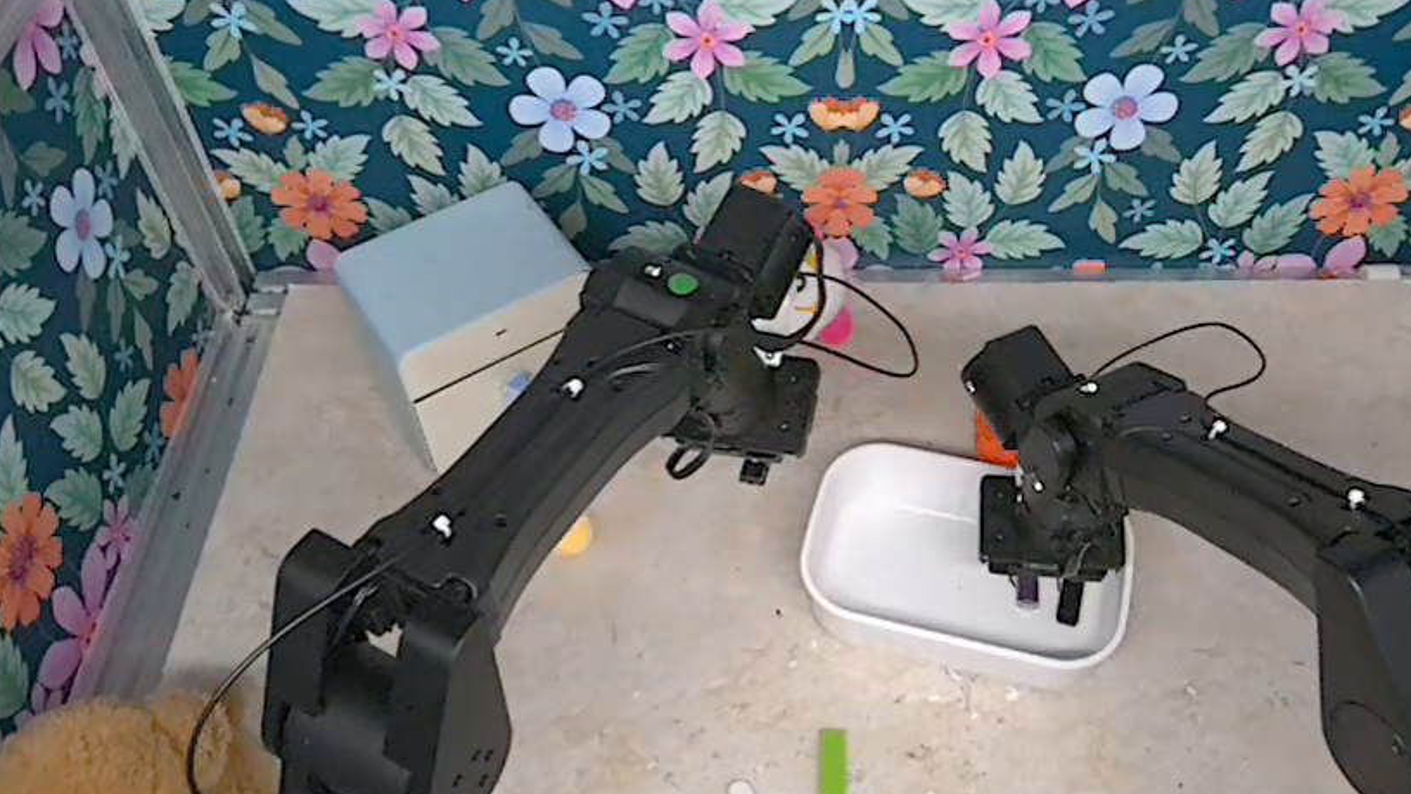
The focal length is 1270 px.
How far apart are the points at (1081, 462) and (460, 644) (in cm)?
39.5
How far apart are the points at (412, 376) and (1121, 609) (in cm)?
56.1
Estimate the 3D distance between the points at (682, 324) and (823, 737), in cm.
41.9
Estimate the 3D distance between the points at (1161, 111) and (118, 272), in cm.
91.9
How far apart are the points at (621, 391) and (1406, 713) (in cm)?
37.4
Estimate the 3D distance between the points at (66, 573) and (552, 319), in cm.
43.3
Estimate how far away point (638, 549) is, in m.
1.037
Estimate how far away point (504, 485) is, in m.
0.562
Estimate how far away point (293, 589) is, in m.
0.526
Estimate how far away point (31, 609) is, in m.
0.964
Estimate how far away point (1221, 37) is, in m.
1.066
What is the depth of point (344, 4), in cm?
103.8
